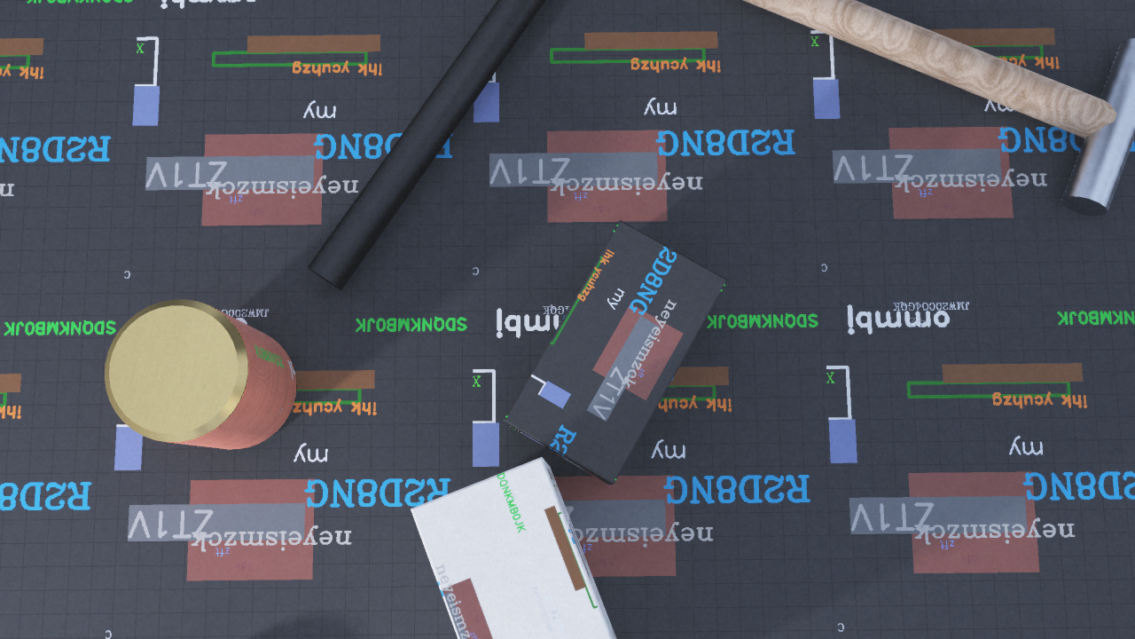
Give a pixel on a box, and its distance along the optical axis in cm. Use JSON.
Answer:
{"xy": [615, 352], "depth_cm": 59.7}

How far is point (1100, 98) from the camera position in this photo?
0.683 m

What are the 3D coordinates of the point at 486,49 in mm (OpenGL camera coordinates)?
(-50, 167, -676)

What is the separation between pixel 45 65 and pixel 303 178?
18.4cm

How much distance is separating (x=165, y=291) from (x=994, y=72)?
0.529m

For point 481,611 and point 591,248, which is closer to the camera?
point 481,611

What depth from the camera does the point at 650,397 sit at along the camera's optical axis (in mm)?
593

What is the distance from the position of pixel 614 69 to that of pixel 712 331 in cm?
17.9

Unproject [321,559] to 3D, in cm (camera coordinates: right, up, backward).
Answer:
(-14.7, -14.3, -65.3)

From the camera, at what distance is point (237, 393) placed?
22.06 inches

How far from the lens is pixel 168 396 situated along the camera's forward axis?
558 millimetres

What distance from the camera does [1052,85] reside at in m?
0.672

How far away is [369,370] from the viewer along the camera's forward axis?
671mm

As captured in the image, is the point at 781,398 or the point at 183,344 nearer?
the point at 183,344

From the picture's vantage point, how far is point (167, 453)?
0.663 m

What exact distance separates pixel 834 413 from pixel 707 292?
5.09 inches

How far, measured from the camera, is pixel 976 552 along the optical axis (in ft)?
2.144
